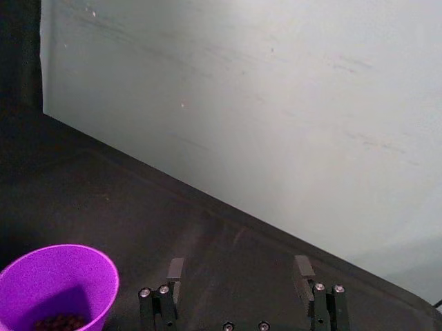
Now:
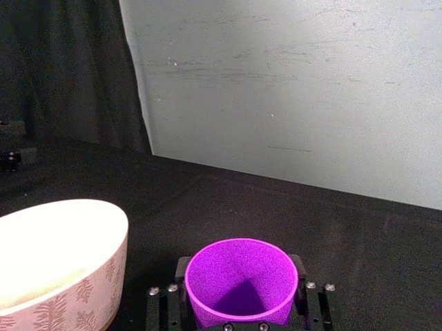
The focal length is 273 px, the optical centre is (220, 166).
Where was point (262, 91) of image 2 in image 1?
[179, 79]
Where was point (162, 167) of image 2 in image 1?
[43, 128]
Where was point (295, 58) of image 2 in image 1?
[216, 59]
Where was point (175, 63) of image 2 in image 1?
[93, 13]
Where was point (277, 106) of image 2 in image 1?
[189, 98]
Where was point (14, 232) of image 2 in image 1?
out of view
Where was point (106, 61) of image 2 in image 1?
out of view
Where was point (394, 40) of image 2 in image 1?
[298, 77]
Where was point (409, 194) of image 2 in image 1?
[275, 208]
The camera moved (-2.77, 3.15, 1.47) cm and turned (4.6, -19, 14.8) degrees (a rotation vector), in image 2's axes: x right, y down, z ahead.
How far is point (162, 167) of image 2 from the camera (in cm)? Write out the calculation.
Same point in image 1: (43, 128)
Lens distortion: small
With the camera's turn undone = (43, 128) rotated by (-4.6, 19, -14.8) degrees = (151, 183)
Parallax in y = 183 - 167 = 16 px
Pixels from centre = 183 - 166 = 17 px
Depth = (focal length * move down - pixels from centre * move ahead) / parallax = (273 * 3.15 - 17 * 1.47) / 16 = (859.95 - 24.99) / 16 = 834.96 / 16 = 52.2 cm
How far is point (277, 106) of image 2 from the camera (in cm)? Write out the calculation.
Same point in image 1: (189, 98)
Lens distortion: small
With the camera's turn undone = (189, 98) rotated by (-4.6, 19, -14.8) degrees = (266, 119)
Parallax in y = 119 - 106 = 13 px
Pixels from centre = 119 - 166 = -47 px
Depth = (focal length * move down - pixels from centre * move ahead) / parallax = (273 * 3.15 - (-47) * 1.47) / 13 = (859.95 - (-69.09)) / 13 = 929.04 / 13 = 71.5 cm
